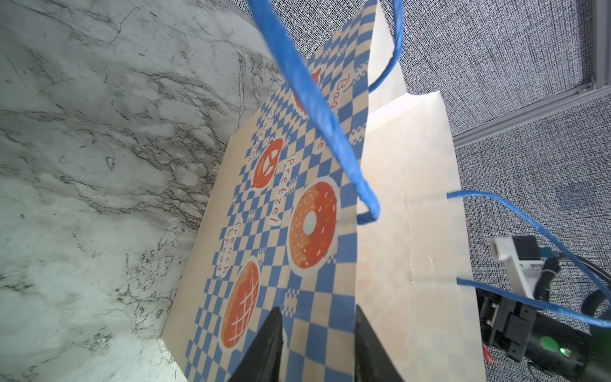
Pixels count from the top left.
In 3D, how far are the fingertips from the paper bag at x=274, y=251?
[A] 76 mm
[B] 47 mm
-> B
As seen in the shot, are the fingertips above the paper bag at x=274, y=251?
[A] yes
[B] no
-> B
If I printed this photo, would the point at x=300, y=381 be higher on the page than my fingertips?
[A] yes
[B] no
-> B
